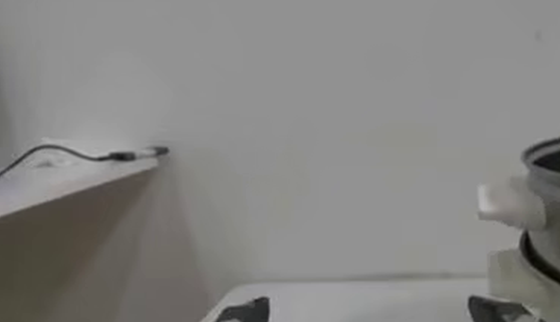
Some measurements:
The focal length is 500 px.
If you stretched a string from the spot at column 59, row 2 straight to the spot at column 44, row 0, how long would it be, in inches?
Straight line: 1.0 inches.
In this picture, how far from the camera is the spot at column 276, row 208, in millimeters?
The camera is 758 millimeters from the spot at column 276, row 208.
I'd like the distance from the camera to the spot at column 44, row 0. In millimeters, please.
808 millimeters or so.
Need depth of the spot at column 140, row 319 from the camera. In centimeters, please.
Depth: 86.6 centimeters.
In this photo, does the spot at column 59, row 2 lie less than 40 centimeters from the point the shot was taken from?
no
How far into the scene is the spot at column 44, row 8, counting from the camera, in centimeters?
Somewhere near 81.1 centimeters.
